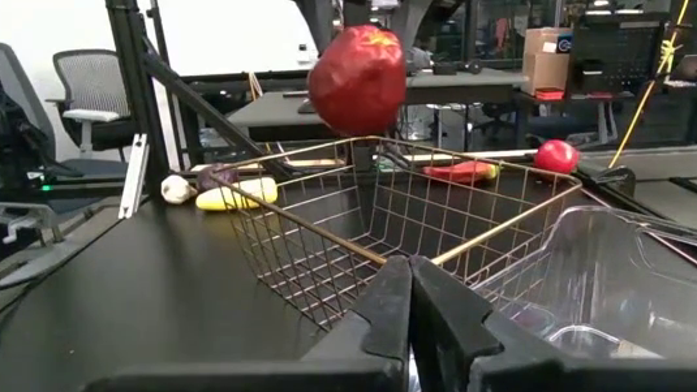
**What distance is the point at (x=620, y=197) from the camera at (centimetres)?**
~61.2cm

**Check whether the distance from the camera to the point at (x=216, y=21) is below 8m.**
yep

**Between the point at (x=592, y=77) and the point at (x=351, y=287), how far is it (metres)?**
~2.430m

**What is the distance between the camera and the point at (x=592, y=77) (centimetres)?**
~228.9cm

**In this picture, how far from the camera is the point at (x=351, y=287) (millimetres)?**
~427mm

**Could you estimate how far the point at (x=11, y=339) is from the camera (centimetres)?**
~39.9cm

